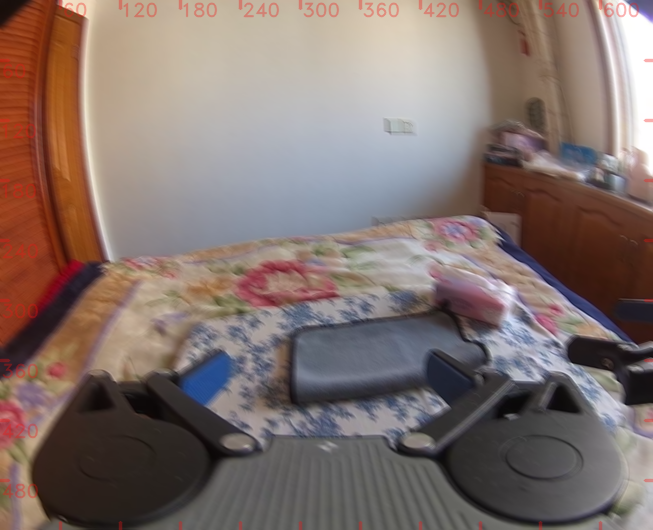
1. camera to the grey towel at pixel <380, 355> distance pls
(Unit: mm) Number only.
448
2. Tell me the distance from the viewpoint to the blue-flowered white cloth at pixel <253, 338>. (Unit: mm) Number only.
520
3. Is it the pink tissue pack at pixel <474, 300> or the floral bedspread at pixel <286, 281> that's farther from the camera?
floral bedspread
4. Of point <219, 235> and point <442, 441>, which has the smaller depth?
point <442, 441>
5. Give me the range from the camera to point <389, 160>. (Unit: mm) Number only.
1604
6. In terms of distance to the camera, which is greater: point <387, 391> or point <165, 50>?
point <165, 50>
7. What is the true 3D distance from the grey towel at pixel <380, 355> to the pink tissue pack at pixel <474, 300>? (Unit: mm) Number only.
209
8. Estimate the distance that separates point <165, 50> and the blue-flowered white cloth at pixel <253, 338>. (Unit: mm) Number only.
1698
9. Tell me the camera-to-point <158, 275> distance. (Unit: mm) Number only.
806
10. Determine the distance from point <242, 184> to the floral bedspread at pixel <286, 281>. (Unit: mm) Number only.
1020
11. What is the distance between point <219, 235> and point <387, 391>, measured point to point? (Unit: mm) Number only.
1524
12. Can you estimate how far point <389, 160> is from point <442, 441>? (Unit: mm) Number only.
1735
